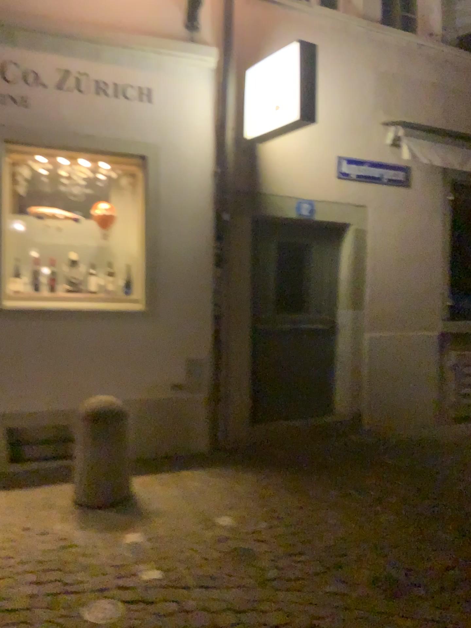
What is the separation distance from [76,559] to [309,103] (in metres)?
3.50

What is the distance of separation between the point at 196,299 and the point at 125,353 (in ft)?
2.47

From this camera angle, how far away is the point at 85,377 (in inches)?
167

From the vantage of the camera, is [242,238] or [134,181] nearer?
[134,181]

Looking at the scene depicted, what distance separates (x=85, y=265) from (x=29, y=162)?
0.98 metres

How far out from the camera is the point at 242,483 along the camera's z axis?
3846 millimetres

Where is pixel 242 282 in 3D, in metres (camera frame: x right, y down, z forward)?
(0.08, -0.23, 4.81)

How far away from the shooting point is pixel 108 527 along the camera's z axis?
314 centimetres

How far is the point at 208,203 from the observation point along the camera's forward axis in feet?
15.0

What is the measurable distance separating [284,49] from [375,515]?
3430 mm

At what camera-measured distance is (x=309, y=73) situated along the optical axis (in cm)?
406

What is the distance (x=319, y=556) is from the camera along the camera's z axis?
2896 mm

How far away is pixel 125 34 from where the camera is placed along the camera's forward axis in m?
4.28

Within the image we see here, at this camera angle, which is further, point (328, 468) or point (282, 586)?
point (328, 468)

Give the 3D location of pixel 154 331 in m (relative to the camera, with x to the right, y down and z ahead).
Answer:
(-0.67, 0.20, 4.41)

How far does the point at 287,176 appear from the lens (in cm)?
489

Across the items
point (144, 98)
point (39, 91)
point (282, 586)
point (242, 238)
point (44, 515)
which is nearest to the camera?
point (282, 586)

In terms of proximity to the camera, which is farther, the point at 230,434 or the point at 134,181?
the point at 230,434

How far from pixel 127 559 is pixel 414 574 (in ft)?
4.94

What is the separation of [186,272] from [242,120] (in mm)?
1339

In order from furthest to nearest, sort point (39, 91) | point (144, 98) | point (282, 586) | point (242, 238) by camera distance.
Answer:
point (242, 238)
point (144, 98)
point (39, 91)
point (282, 586)

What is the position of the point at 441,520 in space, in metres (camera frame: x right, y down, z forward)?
(1.31, 1.35, 3.35)

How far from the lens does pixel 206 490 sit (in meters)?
3.69
